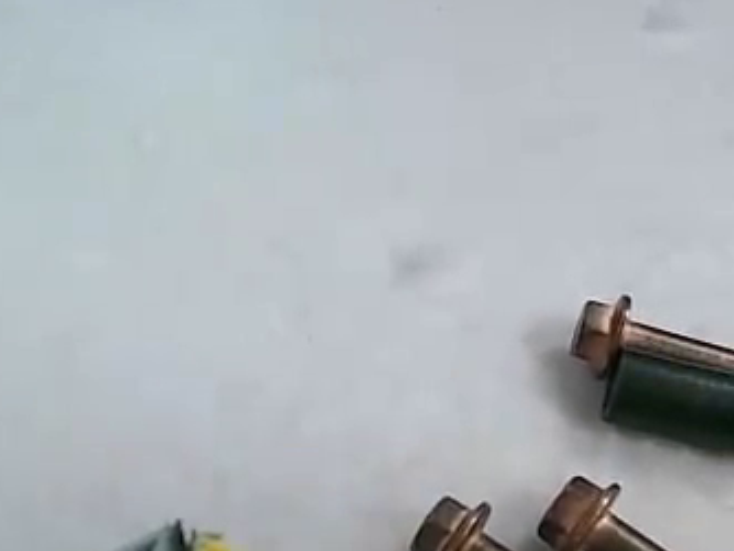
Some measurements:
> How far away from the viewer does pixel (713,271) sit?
27.1 centimetres
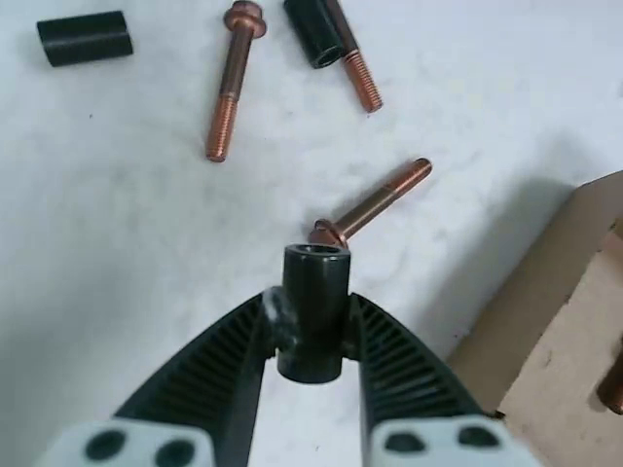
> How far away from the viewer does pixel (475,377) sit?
17.9 centimetres
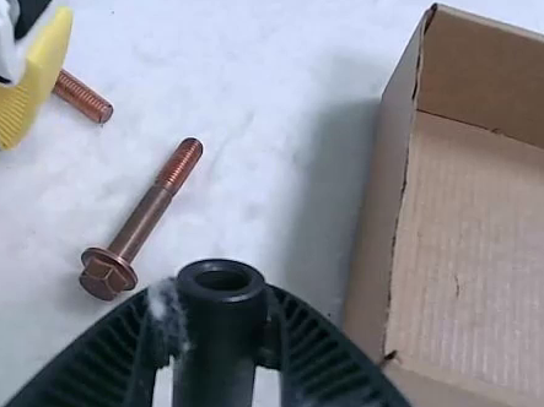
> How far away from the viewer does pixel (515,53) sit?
22.2 centimetres
